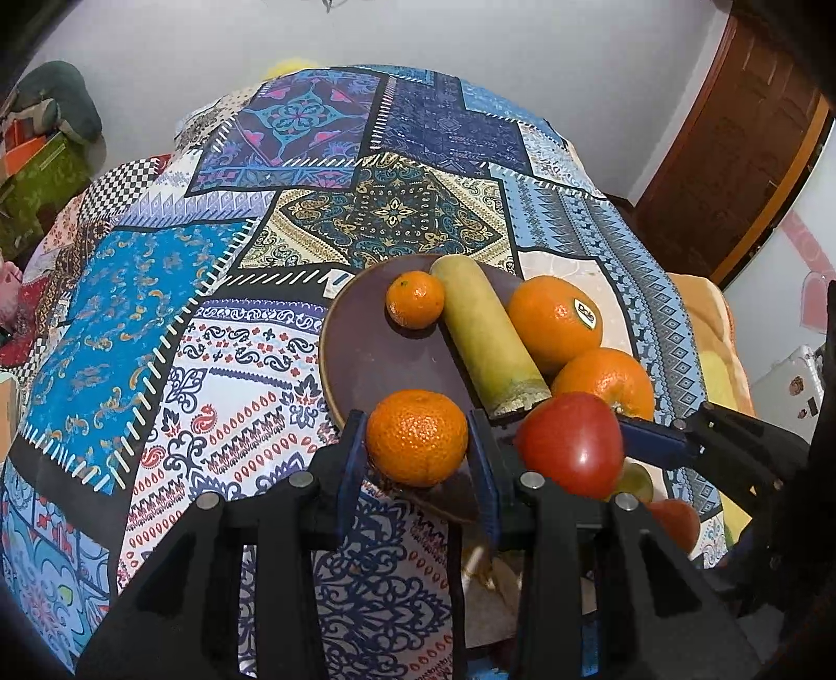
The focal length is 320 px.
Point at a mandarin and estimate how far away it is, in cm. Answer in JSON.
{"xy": [416, 437], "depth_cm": 10.1}
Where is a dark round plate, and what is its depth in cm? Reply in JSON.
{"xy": [365, 360], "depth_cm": 16.6}
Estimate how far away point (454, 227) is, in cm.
26.9
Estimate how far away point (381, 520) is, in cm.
12.5
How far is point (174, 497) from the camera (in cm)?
10.8
